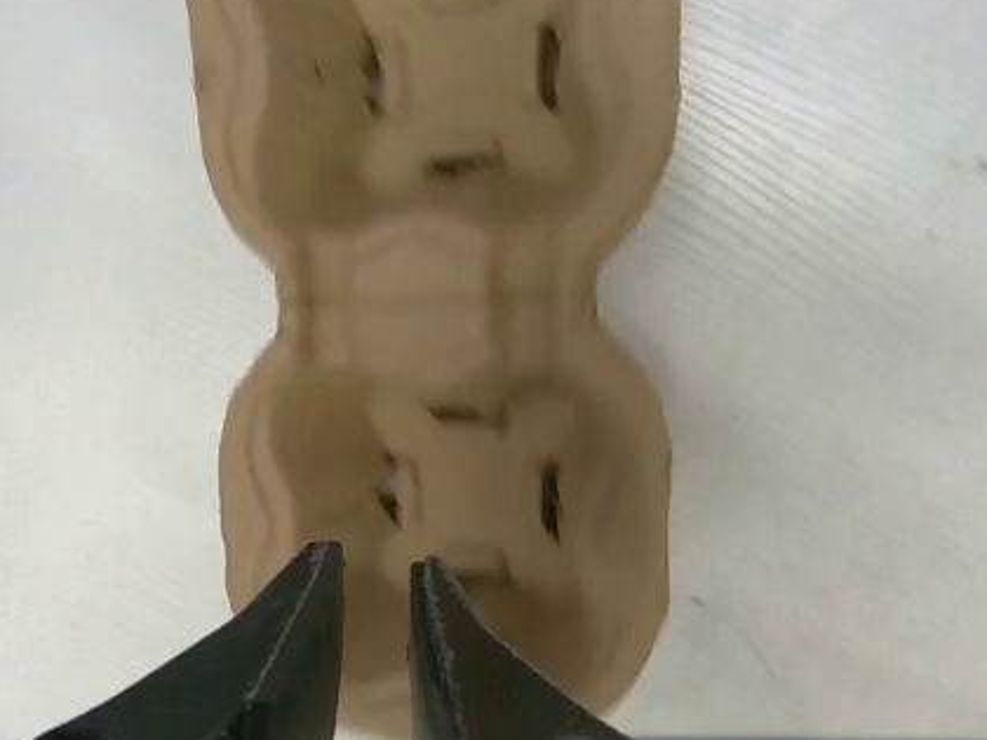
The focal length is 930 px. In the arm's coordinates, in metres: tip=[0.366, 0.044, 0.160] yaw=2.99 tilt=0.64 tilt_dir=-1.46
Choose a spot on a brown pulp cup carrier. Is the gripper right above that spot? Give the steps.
Brown pulp cup carrier: at (438, 71)
Where the gripper would land: (485, 394)
Offset right in the picture ≈ 0.003 m
Offset up in the picture ≈ 0.080 m
Picture right, in the arm's axes = (cos(yaw), sin(yaw)) = (cos(2.99), sin(2.99)) = (-0.989, 0.151)
Picture up, in the arm's axes = (-sin(yaw), cos(yaw)) = (-0.151, -0.989)
Move = offset right × picture right + offset up × picture up = 0.003 × (-0.989, 0.151) + 0.080 × (-0.151, -0.989) = (-0.015, -0.079) m
Target = tip + move = (0.366, 0.044) + (-0.015, -0.079) = (0.351, -0.035) m
Distance to move = √((-0.015)² + (-0.079)²) = 0.080 m
Lined up (within 0.02 m)? 0.080 ≥ 0.02, so no
